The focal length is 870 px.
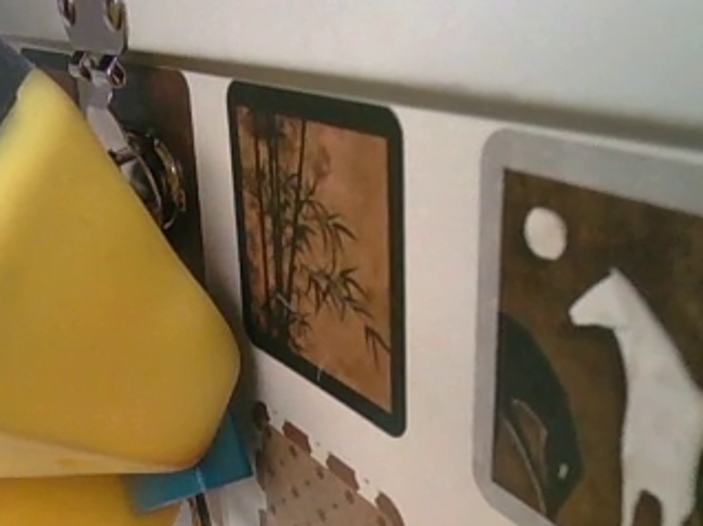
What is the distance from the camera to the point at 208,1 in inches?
3.14

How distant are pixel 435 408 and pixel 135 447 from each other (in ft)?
0.098

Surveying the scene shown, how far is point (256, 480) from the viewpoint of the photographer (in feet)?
0.338

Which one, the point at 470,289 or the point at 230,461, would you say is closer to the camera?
the point at 470,289

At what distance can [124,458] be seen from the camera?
7.9 cm

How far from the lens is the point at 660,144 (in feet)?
0.154

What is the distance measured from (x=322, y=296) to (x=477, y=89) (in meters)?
0.028

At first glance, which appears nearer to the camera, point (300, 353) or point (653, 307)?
point (653, 307)

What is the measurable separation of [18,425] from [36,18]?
0.071 meters

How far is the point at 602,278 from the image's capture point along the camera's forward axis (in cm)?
5.3

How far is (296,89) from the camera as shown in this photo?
0.072 m

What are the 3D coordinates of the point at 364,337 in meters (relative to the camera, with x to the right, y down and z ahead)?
(0.001, 0.006, 0.074)

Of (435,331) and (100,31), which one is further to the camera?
(100,31)

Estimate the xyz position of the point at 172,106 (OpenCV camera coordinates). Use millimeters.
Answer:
(-19, -17, 92)

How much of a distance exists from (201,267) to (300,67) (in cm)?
3.5

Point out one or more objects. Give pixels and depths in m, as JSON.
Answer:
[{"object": "cream box", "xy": [629, 3], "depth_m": 0.046}, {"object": "blue padlock", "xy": [225, 458], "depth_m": 0.092}]

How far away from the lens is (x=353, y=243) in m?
0.072

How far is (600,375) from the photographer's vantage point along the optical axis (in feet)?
0.180
